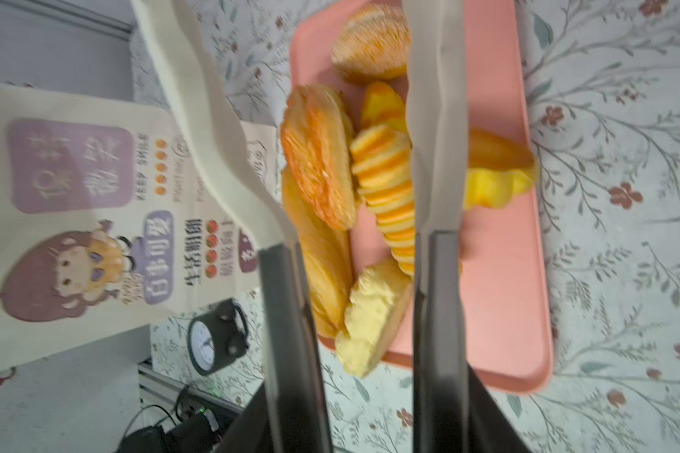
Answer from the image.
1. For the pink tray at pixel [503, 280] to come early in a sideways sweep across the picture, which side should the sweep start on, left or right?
Right
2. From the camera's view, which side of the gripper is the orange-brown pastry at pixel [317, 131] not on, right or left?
Right
